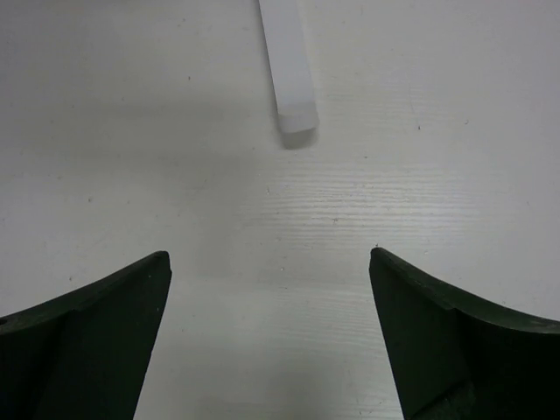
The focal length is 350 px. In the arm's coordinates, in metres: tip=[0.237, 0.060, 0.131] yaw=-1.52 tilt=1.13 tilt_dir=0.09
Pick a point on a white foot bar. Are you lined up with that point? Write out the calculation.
White foot bar: at (289, 78)
Going straight down, the gripper lands at: (288, 276)
Error right in the image ≈ 0.005 m
Error up in the image ≈ 0.149 m
Image right, in the arm's axes = (cos(yaw), sin(yaw)) = (cos(-1.52), sin(-1.52)) = (0.051, -0.999)
Image up, in the arm's axes = (-sin(yaw), cos(yaw)) = (0.999, 0.051)
Move = error right × image right + error up × image up = 0.005 × (0.051, -0.999) + 0.149 × (0.999, 0.051) = (0.149, 0.003) m
Goal = tip + move = (0.237, 0.060) + (0.149, 0.003) = (0.386, 0.063) m
Distance to move = √(0.149² + 0.003²) = 0.149 m
Lined up (within 0.02 m)? 0.149 ≥ 0.02, so no
